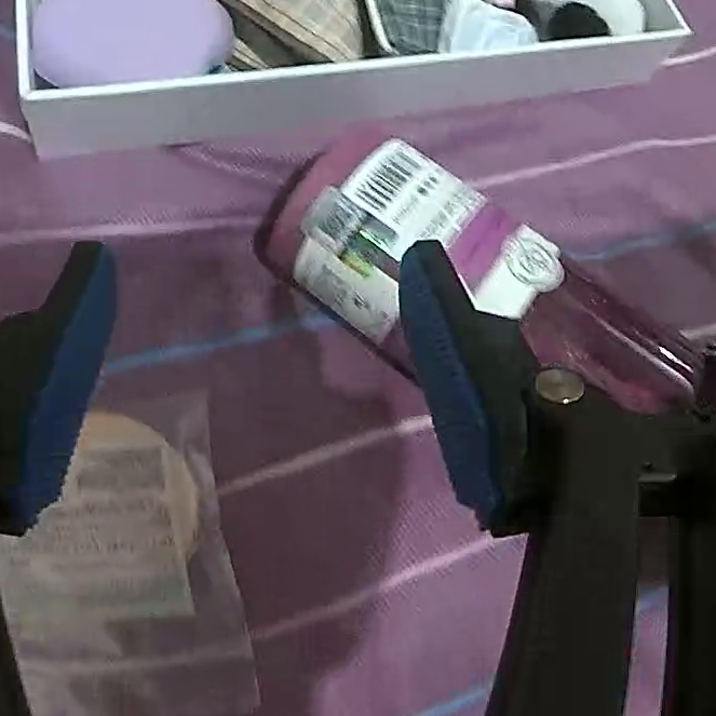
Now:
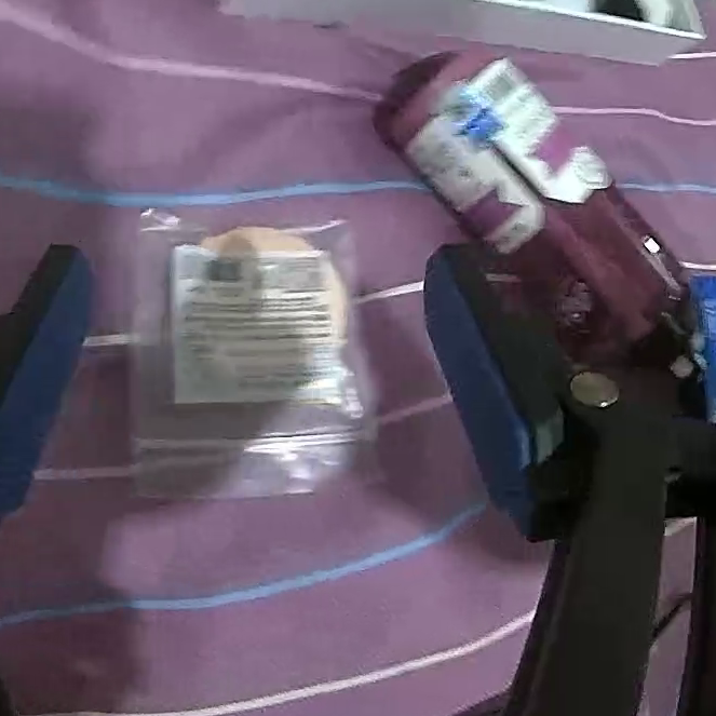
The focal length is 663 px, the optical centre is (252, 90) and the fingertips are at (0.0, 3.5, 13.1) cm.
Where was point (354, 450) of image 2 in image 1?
[232, 670]
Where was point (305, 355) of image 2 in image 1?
[148, 567]
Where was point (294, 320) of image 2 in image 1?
[128, 526]
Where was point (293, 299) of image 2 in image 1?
[124, 501]
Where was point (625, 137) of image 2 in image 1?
[614, 186]
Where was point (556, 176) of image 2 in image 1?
[484, 282]
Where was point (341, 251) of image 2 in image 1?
[186, 434]
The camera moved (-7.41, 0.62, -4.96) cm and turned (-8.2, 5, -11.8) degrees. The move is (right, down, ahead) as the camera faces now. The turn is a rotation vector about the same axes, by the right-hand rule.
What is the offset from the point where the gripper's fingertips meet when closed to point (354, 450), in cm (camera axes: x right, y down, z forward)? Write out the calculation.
Match in image 1: (232, 670)
Lens distortion: too large to triangulate
Depth ≈ 18.2 cm
Right of the camera ≈ 3.2 cm
Down from the camera ≈ 11.1 cm
Offset = (right, down, depth) − fingertips = (3.2, 11.1, 18.2) − (0.0, 3.5, 13.1) = (3.2, 7.6, 5.1) cm
Between the fingers? no
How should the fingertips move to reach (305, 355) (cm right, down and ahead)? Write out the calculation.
Match in image 1: (148, 567)
Lens distortion: too large to triangulate
Depth ≈ 19.5 cm
Right of the camera ≈ 1.7 cm
Down from the camera ≈ 8.3 cm
Offset = (right, down, depth) − fingertips = (1.7, 8.3, 19.5) − (0.0, 3.5, 13.1) = (1.7, 4.8, 6.4) cm
Between the fingers? no
